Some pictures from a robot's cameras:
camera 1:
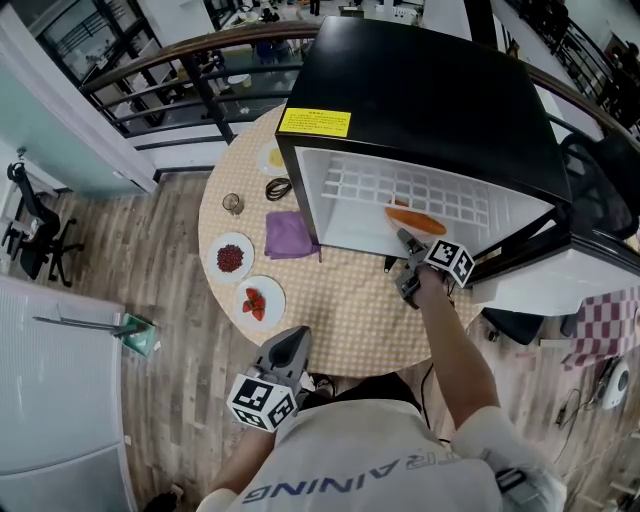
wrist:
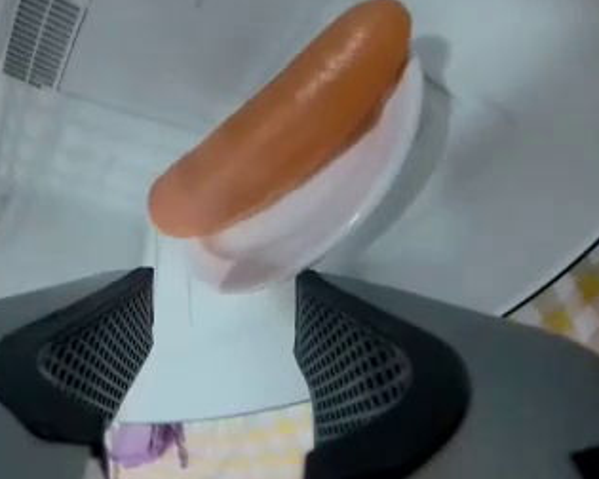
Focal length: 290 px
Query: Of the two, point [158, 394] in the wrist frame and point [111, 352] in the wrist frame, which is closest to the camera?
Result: Point [111, 352] in the wrist frame.
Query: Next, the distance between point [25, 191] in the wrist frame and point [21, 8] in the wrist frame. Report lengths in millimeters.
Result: Approximately 184 mm.
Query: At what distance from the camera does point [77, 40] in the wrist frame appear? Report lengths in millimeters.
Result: Approximately 117 mm.
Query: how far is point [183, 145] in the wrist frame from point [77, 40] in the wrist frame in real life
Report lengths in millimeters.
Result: Approximately 117 mm.
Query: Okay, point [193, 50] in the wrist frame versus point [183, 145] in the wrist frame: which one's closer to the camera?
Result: Point [193, 50] in the wrist frame.
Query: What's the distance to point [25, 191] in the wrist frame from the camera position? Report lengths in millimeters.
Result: Approximately 202 mm.
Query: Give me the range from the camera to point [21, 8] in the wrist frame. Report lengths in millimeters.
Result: Approximately 84 mm.
